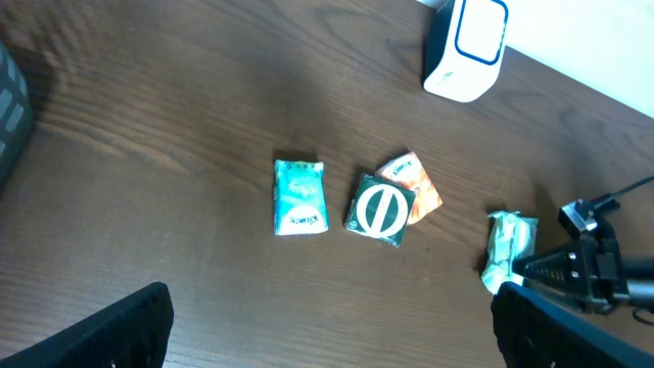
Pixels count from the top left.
Hey, is the round logo at column 389, row 190 within 20 inches of your fingertips right now? (yes/no)
Answer: Yes.
Give me the side offset to the teal packet at column 300, row 209, measured from the fingertips. Answer in a sentence.
Answer: I'd say 1.1 inches left.
How far in front of the end effector tip, along its axis, is the teal packet at column 300, row 209? Tell me briefly.
Answer: 8.5 inches.
